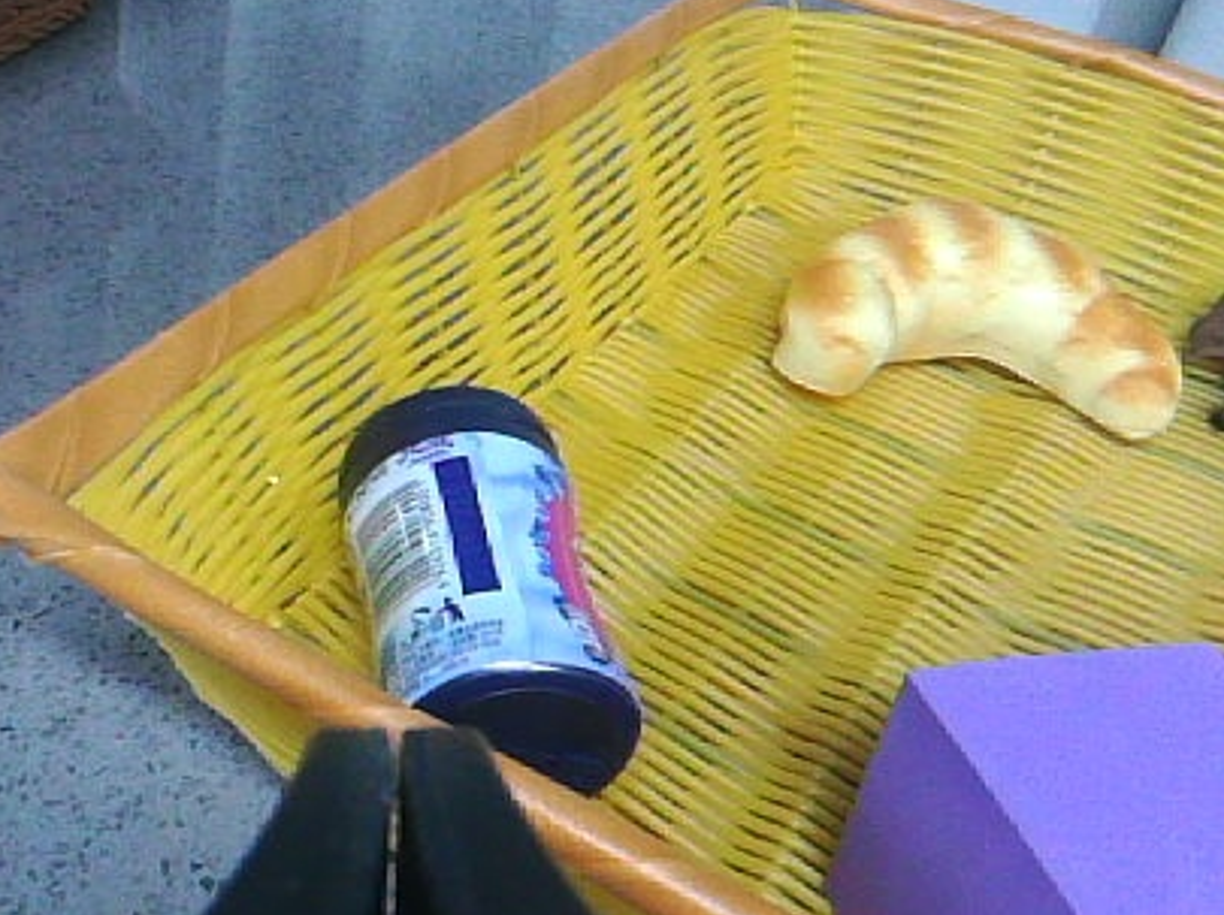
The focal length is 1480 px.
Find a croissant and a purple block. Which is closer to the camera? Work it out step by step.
Croissant: at (938, 282), depth ≈ 41.5 cm
Purple block: at (1101, 844), depth ≈ 22.8 cm
Depths: 22.8 < 41.5
Closer: purple block
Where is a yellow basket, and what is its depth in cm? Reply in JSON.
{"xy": [799, 548], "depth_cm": 36.8}
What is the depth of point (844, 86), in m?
0.50
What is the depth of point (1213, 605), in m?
0.37
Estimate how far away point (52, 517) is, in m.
0.24
